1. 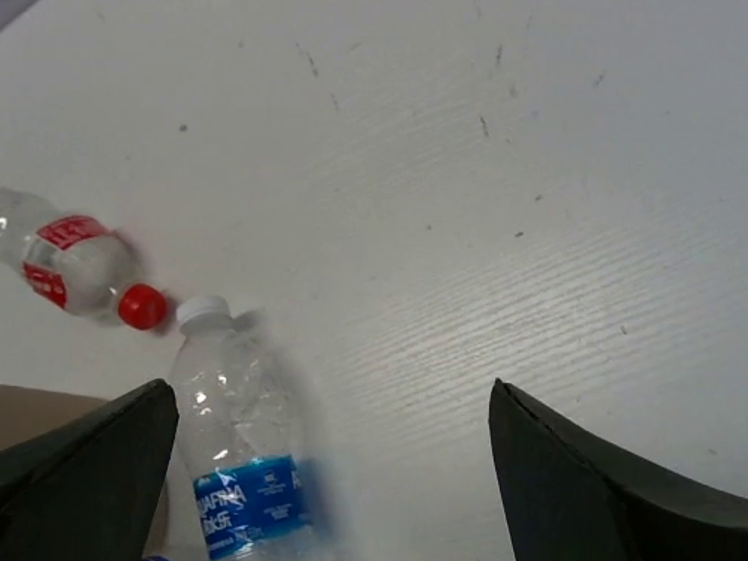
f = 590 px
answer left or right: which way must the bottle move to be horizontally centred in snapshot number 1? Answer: right
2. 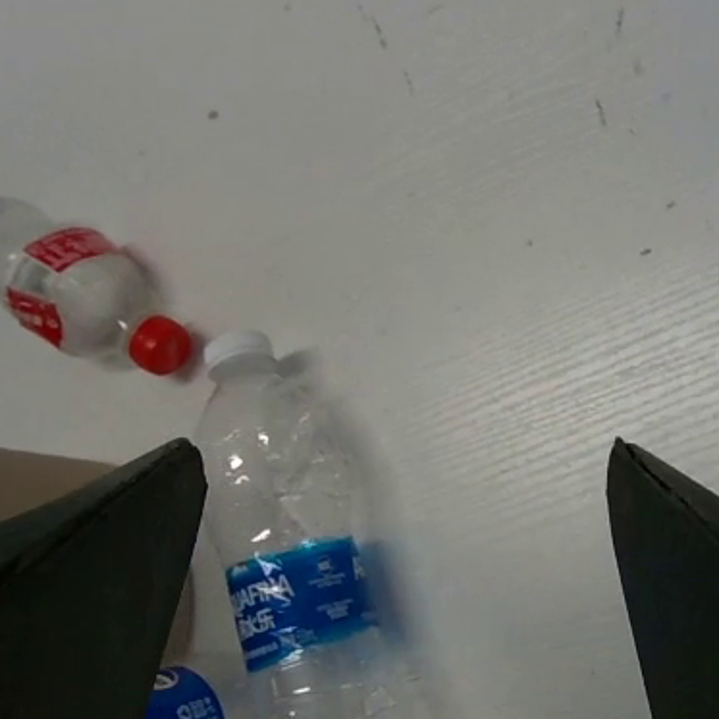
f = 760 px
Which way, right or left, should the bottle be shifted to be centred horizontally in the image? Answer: right
